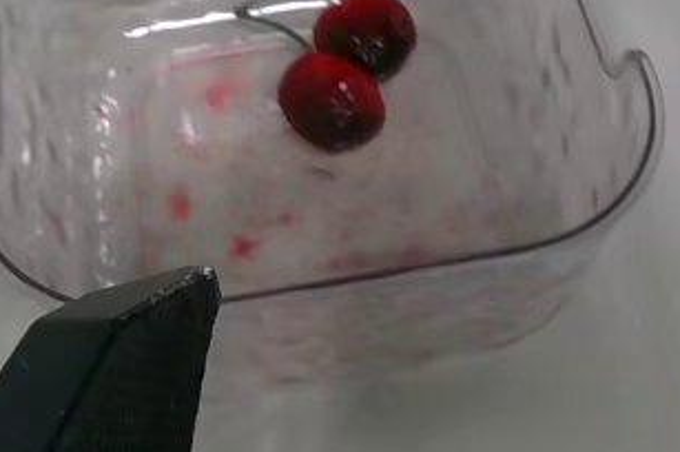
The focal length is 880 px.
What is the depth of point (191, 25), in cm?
28.8
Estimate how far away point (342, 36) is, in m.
0.27
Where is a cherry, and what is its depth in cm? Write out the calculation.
Location: (333, 103)
Edge pixels: (285, 72), (378, 133)
Size in pixels = sqrt((378 - 285)^2 + (133 - 72)^2) = 111 px
True size: about 3.3 cm
Depth = focal length * true size / size in pixels = 880 * 3.3 / 111 = 26.2 cm
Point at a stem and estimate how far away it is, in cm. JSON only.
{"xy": [244, 14], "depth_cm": 29.2}
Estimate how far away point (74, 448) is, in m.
0.06
